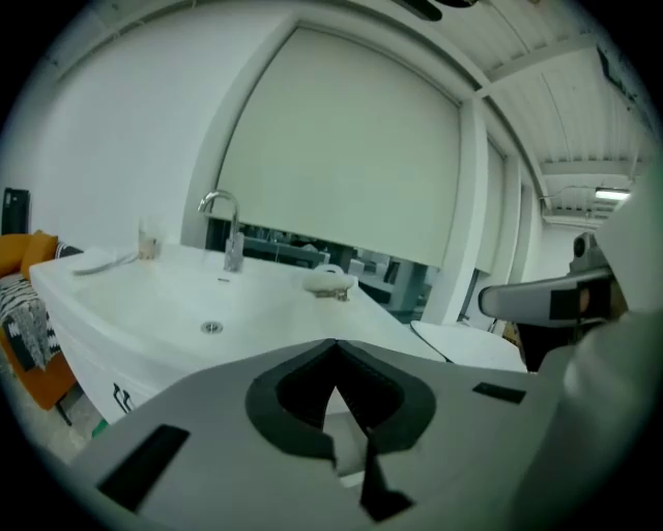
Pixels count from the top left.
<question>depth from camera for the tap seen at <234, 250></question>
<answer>462 mm</answer>
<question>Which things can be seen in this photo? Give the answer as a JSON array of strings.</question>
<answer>["sink", "tap", "glass", "soap dish", "window blind", "sofa", "cushion", "patterned blanket", "ceiling light", "gripper"]</answer>
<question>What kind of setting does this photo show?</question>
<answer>It shows an indoor room with a washbasin in front of a window with its blind mostly lowered.</answer>
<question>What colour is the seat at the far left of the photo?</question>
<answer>The seat at the far left is orange.</answer>
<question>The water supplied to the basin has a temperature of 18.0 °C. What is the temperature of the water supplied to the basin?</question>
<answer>18.0 °C</answer>
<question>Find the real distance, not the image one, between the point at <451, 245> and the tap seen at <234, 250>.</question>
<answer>1392 mm</answer>
